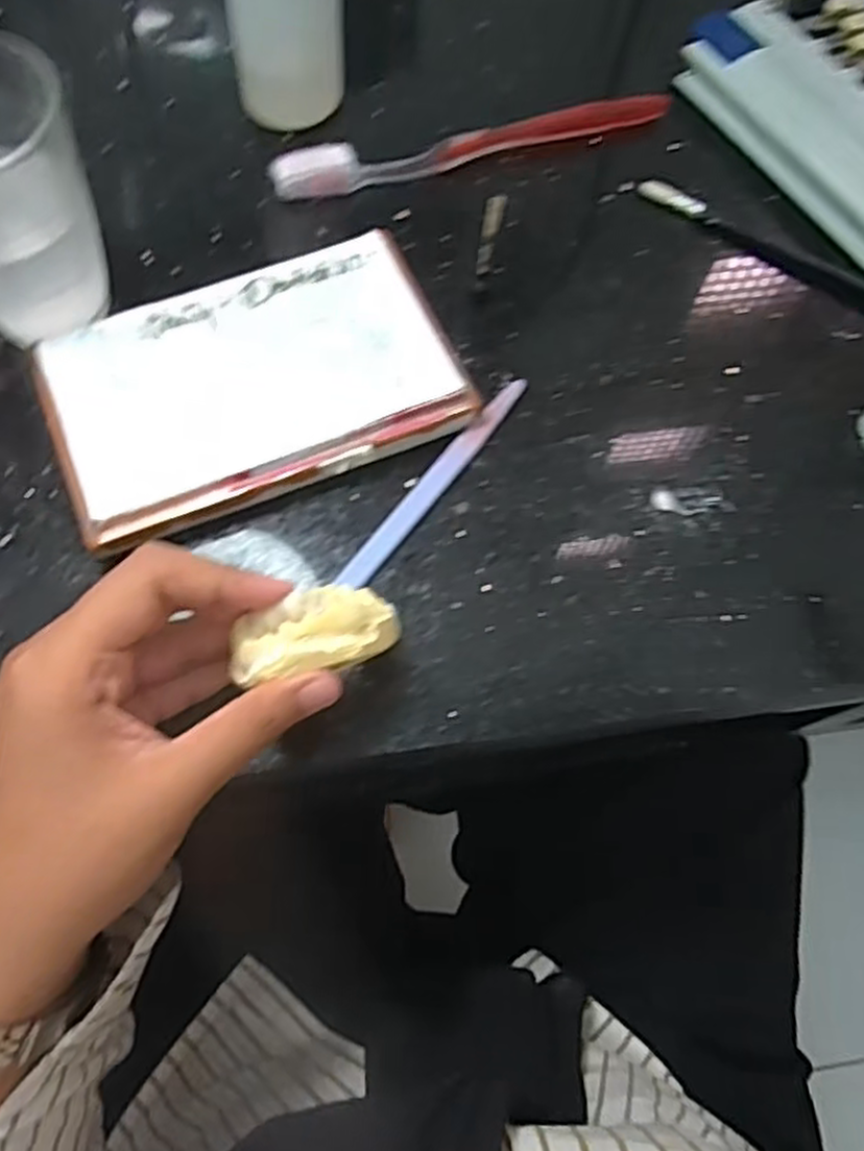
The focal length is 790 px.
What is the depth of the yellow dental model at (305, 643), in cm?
24.1
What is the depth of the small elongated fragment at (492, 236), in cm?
31.8
